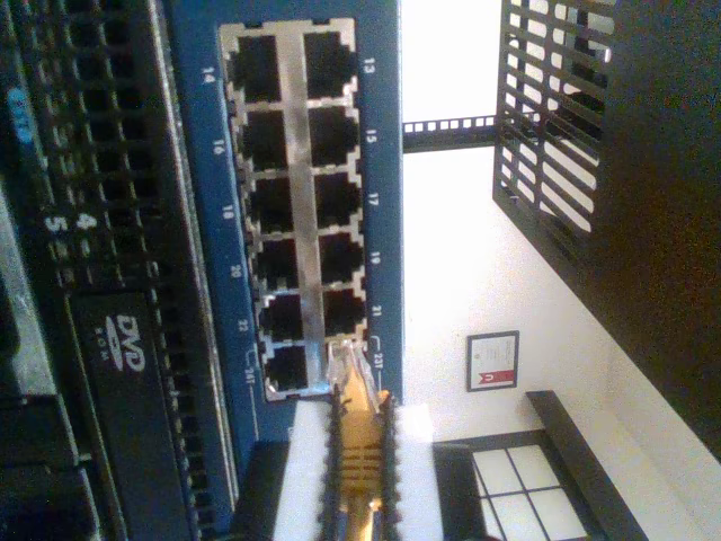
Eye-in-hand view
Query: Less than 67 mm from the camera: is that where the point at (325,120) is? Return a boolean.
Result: False
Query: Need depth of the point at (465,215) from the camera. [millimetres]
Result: 4607 mm
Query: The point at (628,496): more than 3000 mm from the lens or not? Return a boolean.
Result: True
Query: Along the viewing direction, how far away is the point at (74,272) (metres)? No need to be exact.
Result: 0.14 m
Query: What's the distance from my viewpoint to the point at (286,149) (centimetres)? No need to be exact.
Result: 14 cm
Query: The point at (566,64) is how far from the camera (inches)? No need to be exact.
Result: 18 in
